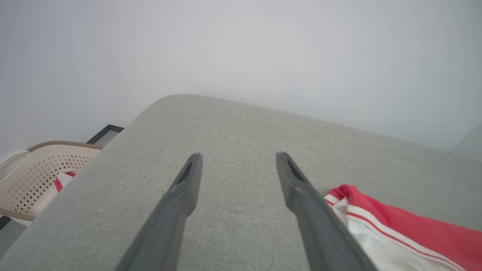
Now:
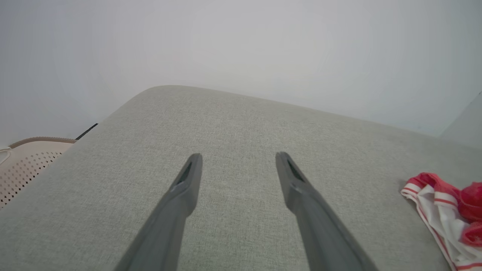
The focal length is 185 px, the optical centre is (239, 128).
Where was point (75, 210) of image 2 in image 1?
[100, 232]
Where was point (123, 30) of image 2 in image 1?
[138, 38]
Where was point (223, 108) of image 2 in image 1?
[237, 123]
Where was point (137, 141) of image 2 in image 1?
[155, 159]
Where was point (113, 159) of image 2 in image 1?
[133, 178]
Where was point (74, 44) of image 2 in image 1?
[89, 50]
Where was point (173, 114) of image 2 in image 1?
[188, 129]
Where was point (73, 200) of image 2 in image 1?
[98, 222]
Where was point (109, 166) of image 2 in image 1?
[129, 187]
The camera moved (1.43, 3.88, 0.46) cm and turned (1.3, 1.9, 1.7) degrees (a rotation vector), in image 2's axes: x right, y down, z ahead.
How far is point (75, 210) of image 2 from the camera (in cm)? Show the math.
Same point in image 1: (100, 232)
Lens distortion: too large to triangulate
Estimated depth ~ 18.2 cm
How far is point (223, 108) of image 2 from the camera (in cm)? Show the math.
Same point in image 1: (237, 123)
Lens distortion: small
Without the rotation = (237, 123) rotated by (-1.3, -1.9, -1.7) degrees = (231, 127)
Parallax in y = 127 - 108 = 19 px
Pixels from centre = 127 - 128 = -1 px
Depth = (focal length * move down - pixels from centre * move ahead) / parallax = (185 * 3.88 - (-1) * 0.46) / 19 = (717.8 - (-0.46)) / 19 = 718.26 / 19 = 37.8 cm
